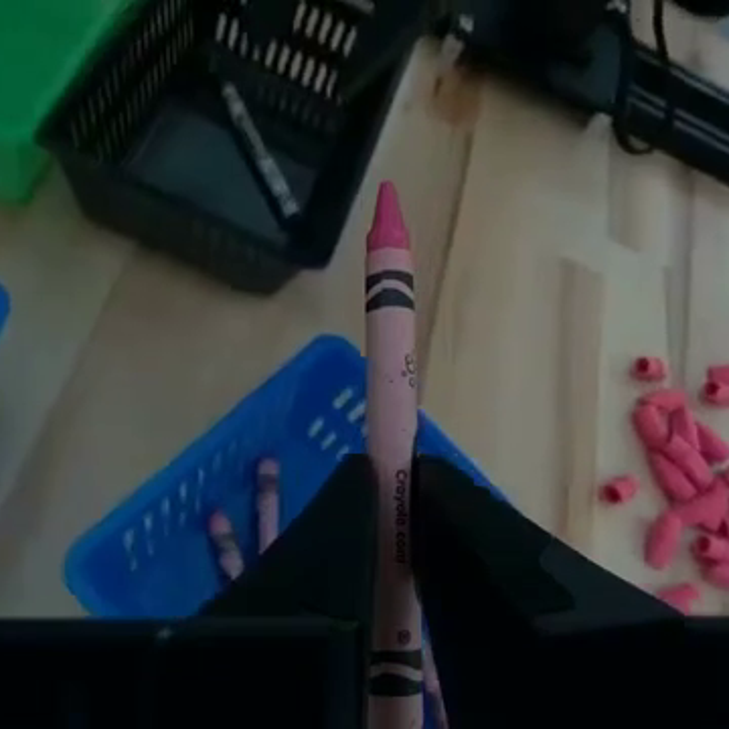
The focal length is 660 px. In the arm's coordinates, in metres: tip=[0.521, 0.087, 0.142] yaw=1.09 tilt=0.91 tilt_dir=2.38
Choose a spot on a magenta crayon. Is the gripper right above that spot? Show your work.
Magenta crayon: pixel (389, 262)
Spot straight below the gripper: (226, 610)
Gap right in the picture ≈ -0.006 m (measured parallel to the ground, though from here the point appears right of the landing spot)
Gap up in the picture ≈ 0.034 m
Picture right, in the arm's axes = (cos(yaw), sin(yaw)) = (cos(1.09), sin(1.09)) = (0.462, 0.887)
Picture up, in the arm's axes = (-sin(yaw), cos(yaw)) = (-0.887, 0.462)
Move = gap right × picture right + gap up × picture up = -0.006 × (0.462, 0.887) + 0.034 × (-0.887, 0.462) = (-0.033, 0.010) m
Goal = tip + move = (0.521, 0.087) + (-0.033, 0.010) = (0.488, 0.097) m
Distance to move = √((-0.033)² + 0.010²) = 0.034 m
Lined up (within 0.02 m)? 0.034 ≥ 0.02, so no
